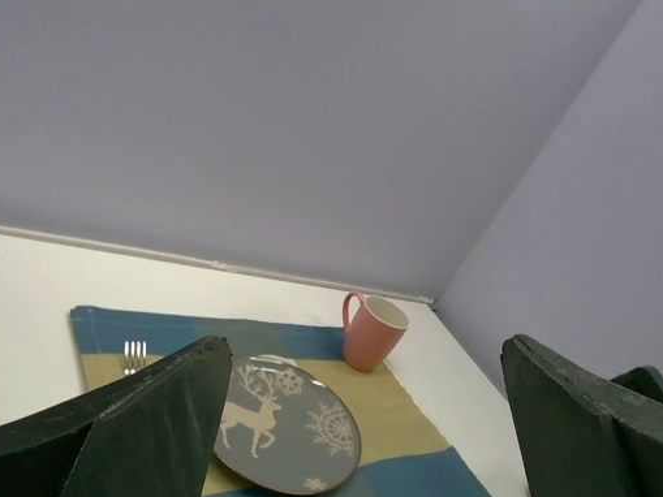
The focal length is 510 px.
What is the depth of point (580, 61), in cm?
96.9
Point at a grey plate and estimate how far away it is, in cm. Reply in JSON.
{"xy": [288, 436], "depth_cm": 60.3}
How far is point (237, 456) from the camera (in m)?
0.54
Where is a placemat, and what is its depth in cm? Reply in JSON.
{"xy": [413, 485], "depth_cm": 64.6}
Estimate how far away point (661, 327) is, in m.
0.85
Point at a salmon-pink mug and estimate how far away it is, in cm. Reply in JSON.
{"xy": [378, 325], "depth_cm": 76.5}
